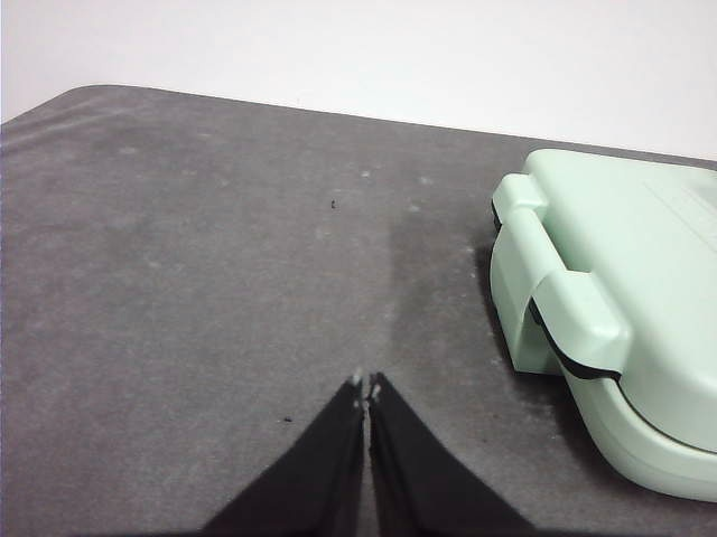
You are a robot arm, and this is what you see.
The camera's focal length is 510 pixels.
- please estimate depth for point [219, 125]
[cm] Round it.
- 59 centimeters
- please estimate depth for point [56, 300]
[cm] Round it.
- 31 centimeters
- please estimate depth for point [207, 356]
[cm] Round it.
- 28 centimeters
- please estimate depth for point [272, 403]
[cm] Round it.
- 26 centimeters
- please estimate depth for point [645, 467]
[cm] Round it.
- 21 centimeters
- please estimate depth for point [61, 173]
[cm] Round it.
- 44 centimeters
